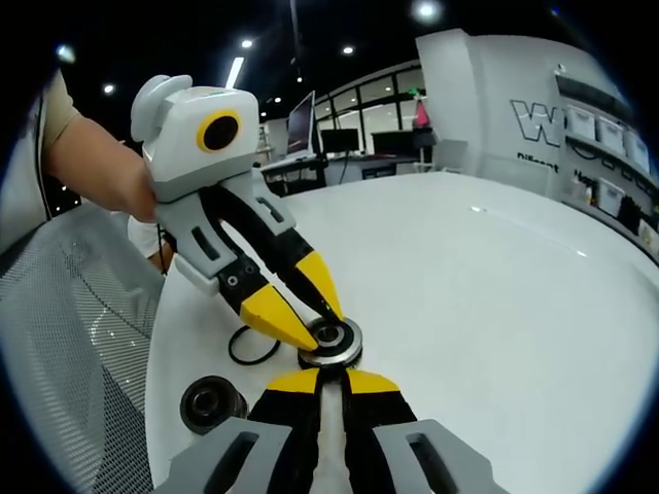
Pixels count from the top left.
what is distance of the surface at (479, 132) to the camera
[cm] Its depth is about 146.6 centimetres.
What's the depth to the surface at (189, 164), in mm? The surface at (189, 164) sits about 83 millimetres away.
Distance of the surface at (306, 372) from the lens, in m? Roughly 0.098 metres from the viewpoint.
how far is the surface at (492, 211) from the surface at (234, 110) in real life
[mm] It's about 501 millimetres.
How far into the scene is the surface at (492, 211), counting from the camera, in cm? About 37.7 centimetres from the camera.
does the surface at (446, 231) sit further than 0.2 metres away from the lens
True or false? True.
